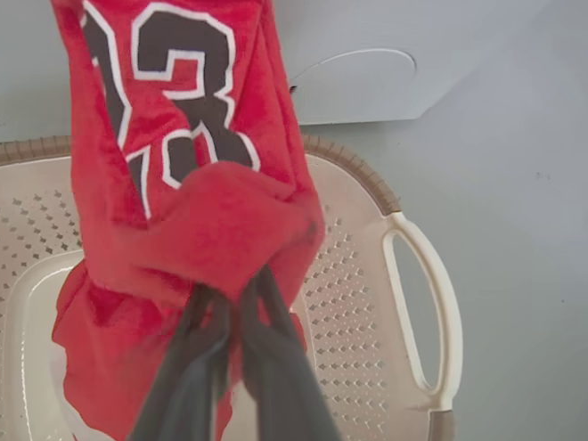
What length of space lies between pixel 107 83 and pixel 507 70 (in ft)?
1.81

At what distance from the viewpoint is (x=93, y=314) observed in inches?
10.53

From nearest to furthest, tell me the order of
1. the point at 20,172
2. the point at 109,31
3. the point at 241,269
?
the point at 241,269 → the point at 109,31 → the point at 20,172

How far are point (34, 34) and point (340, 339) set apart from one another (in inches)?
11.37

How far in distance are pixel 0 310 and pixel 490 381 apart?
0.44 metres

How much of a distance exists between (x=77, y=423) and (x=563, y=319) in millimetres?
477

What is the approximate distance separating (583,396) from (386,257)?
1.078 feet

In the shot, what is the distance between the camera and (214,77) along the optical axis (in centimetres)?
16.1

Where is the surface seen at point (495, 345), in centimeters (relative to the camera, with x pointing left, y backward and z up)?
(-19.8, -45.0, -12.4)

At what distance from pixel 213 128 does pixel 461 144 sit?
42.3 centimetres

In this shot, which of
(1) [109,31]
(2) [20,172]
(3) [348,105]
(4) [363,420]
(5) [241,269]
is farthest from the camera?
(3) [348,105]

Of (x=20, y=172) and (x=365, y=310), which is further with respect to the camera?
(x=365, y=310)

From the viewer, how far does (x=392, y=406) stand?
278mm

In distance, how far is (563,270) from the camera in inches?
19.68

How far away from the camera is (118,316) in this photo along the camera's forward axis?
260 millimetres

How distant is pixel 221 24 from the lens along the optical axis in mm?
163

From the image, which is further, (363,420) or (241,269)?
(363,420)

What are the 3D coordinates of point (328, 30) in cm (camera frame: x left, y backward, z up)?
(-2.2, -29.9, 12.4)

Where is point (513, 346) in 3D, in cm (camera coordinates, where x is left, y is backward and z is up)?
(-21.8, -45.5, -12.6)

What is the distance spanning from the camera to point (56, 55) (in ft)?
0.86

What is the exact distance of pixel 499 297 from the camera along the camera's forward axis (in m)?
0.47

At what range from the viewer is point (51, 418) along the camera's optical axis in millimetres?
309

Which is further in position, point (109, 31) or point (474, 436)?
point (474, 436)
